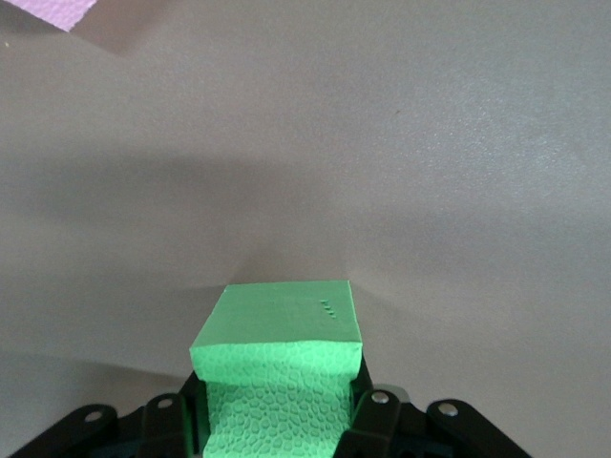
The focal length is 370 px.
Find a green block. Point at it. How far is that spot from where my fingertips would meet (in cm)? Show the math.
Where the fingertips would meet: pixel (283, 364), depth ≈ 16.4 cm
Green block: pixel (277, 350), depth ≈ 11.9 cm
Forward = object depth - fingertip depth = 11.9 - 16.4 = -4.5 cm
Right of the fingertips ≈ 0.1 cm
Down from the fingertips ≈ -2.1 cm
Straight-line distance = √(forward² + right² + down²) = √((-4.5)² + 0.1² + (-2.1)²) = 5.0 cm
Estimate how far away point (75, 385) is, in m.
0.20
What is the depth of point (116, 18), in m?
0.16
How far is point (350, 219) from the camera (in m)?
0.18
